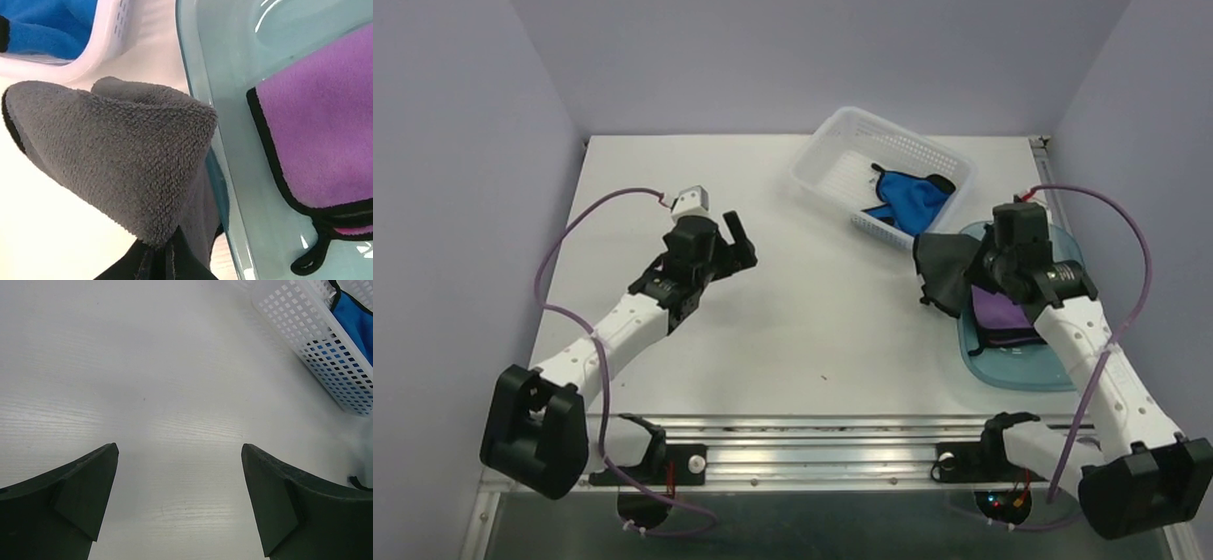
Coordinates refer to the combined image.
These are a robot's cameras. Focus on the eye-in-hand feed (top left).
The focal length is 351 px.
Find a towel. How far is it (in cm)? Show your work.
Pixel: (122, 150)
Edges: (93, 205), (154, 84)
Size in the image = sqrt((154 - 93)**2 + (205 - 84)**2) = 136 px
Real size ~ 5.2 cm
Depth = focal length * real size / size in the image = 351 * 5.2 / 136 = 13.4 cm
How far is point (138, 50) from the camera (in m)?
0.32
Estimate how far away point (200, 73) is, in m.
0.31
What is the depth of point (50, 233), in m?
0.38
